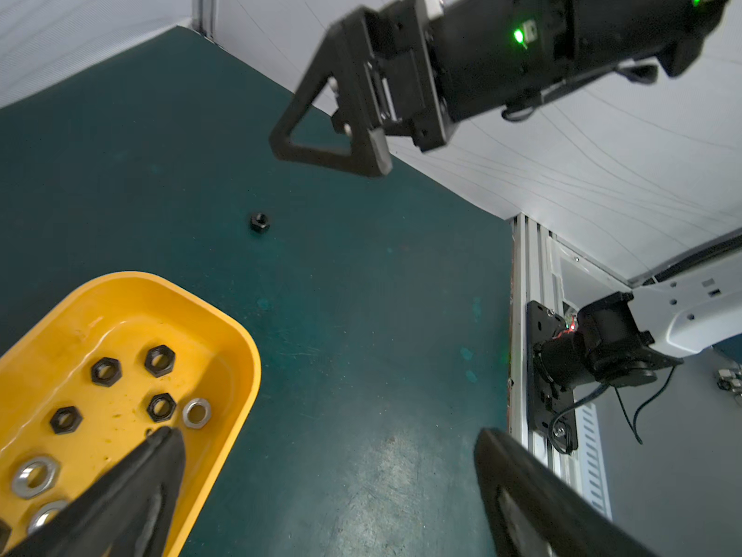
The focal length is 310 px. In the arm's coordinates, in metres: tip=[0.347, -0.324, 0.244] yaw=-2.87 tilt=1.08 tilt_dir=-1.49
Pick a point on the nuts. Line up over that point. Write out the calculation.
Nuts: pixel (160, 360)
Spot straight below the gripper: (245, 473)
Offset right in the image ~ -0.093 m
Offset up in the image ~ 0.085 m
Image right, in the arm's axes = (cos(yaw), sin(yaw)) = (cos(-2.87), sin(-2.87)) = (-0.963, -0.268)
Image up, in the arm's axes = (-sin(yaw), cos(yaw)) = (0.268, -0.963)
Move = offset right * image right + offset up * image up = -0.093 * (-0.963, -0.268) + 0.085 * (0.268, -0.963) = (0.112, -0.057) m
Goal = tip + move = (0.347, -0.324) + (0.112, -0.057) = (0.459, -0.381) m
Length of the move = sqrt(0.112**2 + (-0.057)**2) = 0.126 m
Already lined up (within 0.02 m)? 0.126 >= 0.02, so no
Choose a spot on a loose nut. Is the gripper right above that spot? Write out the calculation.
Loose nut: pixel (259, 223)
Spot straight below the gripper: (245, 473)
Offset right in the image ~ -0.020 m, after correcting for the viewing angle (in raw pixels, the point is right of the landing spot)
Offset up in the image ~ 0.260 m
Image right, in the arm's axes = (cos(yaw), sin(yaw)) = (cos(-2.87), sin(-2.87)) = (-0.963, -0.268)
Image up, in the arm's axes = (-sin(yaw), cos(yaw)) = (0.268, -0.963)
Move = offset right * image right + offset up * image up = -0.020 * (-0.963, -0.268) + 0.260 * (0.268, -0.963) = (0.089, -0.245) m
Goal = tip + move = (0.347, -0.324) + (0.089, -0.245) = (0.436, -0.569) m
Length of the move = sqrt(0.089**2 + (-0.245)**2) = 0.261 m
Lined up (within 0.02 m)? 0.261 >= 0.02, so no
